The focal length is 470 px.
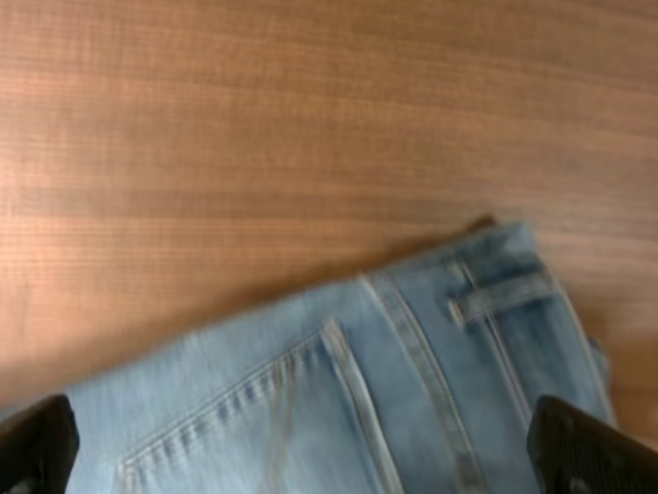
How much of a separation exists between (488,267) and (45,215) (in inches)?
9.17

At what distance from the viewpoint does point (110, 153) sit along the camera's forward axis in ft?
0.718

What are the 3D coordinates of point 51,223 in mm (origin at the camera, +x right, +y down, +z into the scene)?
(-131, -11, 214)

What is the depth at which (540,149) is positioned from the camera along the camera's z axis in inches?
10.95

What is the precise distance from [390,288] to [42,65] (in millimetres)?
202

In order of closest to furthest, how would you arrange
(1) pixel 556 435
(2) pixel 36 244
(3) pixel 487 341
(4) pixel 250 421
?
1. (1) pixel 556 435
2. (2) pixel 36 244
3. (4) pixel 250 421
4. (3) pixel 487 341

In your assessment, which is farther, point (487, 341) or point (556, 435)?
point (487, 341)

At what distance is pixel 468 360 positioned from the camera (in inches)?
10.51

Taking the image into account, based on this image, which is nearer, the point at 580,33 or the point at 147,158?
the point at 147,158

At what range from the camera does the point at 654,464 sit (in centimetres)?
6.7

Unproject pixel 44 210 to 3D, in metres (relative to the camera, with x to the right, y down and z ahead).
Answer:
(-0.134, -0.017, 0.213)

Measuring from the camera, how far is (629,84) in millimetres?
291

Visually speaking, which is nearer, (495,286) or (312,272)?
(312,272)

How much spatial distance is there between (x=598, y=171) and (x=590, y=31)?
0.082m

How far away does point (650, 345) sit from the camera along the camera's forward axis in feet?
1.013

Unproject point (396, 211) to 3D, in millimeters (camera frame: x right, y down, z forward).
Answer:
(36, -19, 258)

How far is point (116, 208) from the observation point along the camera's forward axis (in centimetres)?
22.1

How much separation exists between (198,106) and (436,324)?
0.170 metres

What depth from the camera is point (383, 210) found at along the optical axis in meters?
0.256

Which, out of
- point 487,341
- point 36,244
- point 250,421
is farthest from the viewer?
point 487,341

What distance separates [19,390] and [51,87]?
0.473 feet

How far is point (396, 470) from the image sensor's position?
0.261 m

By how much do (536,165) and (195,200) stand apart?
19.4 centimetres
